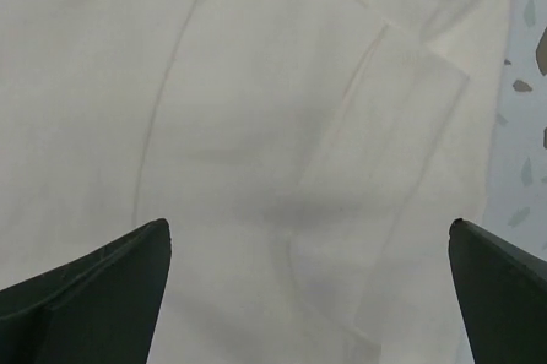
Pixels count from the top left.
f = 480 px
Relative to where the hand is now, is the cloth at (287,110) left or right?
=> I'd say left.
fingertips to the cloth at (287,110), forward component along the gripper's pointing direction only? In cm, please.
=> 9.6 cm in the pointing direction.
